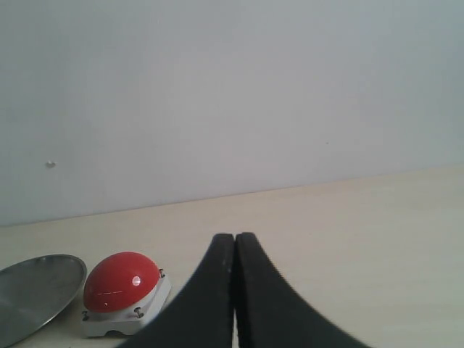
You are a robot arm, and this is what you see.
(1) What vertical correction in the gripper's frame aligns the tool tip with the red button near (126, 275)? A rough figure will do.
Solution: You'd move 19 centimetres down.
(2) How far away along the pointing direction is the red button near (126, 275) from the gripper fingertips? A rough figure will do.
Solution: Looks like 24 centimetres.
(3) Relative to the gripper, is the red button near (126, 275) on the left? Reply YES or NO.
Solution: YES
